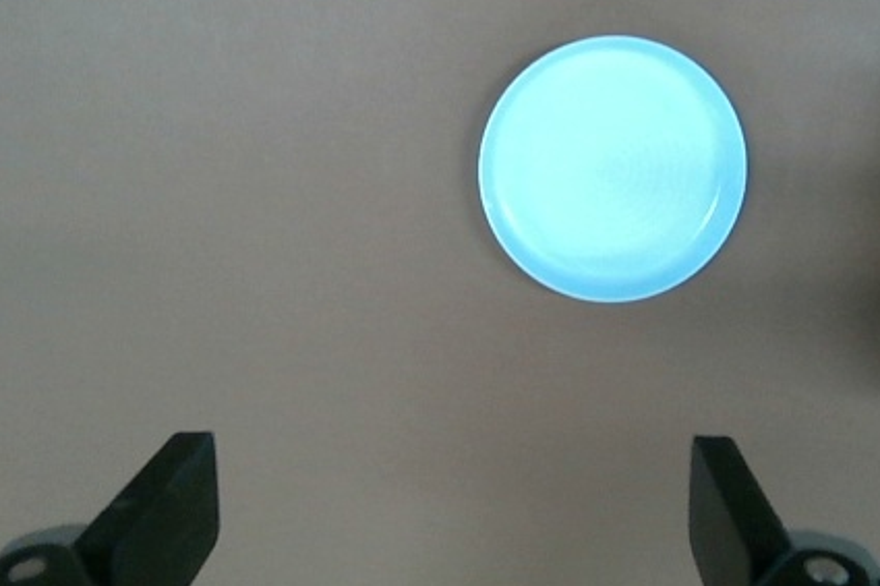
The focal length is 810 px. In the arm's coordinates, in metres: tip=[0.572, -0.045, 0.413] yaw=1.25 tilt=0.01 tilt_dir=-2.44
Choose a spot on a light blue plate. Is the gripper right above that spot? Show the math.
Light blue plate: pixel (613, 141)
Where the gripper would land: (496, 218)
Gap right in the picture ≈ 0.084 m
Gap up in the picture ≈ 0.052 m
Picture right, in the arm's axes = (cos(yaw), sin(yaw)) = (cos(1.25), sin(1.25)) = (0.315, 0.949)
Picture up, in the arm's axes = (-sin(yaw), cos(yaw)) = (-0.949, 0.315)
Move = gap right × picture right + gap up × picture up = 0.084 × (0.315, 0.949) + 0.052 × (-0.949, 0.315) = (-0.023, 0.096) m
New position = tip + move = (0.572, -0.045) + (-0.023, 0.096) = (0.549, 0.051) m
Distance to move = √((-0.023)² + 0.096²) = 0.099 m
Lined up (within 0.02 m)? 0.099 ≥ 0.02, so no
